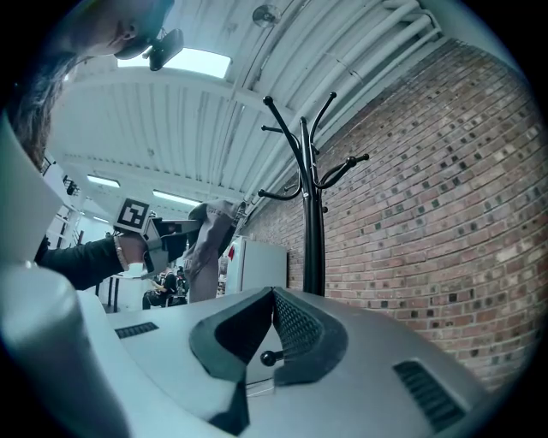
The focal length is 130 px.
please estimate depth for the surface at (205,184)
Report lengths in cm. 251.9 centimeters
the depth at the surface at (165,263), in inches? 8.7 inches
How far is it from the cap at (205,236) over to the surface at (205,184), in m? 2.728 meters
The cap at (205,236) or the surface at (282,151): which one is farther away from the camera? The surface at (282,151)
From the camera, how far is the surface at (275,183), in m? 1.965 meters
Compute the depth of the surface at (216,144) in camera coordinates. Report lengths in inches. 68.0 inches
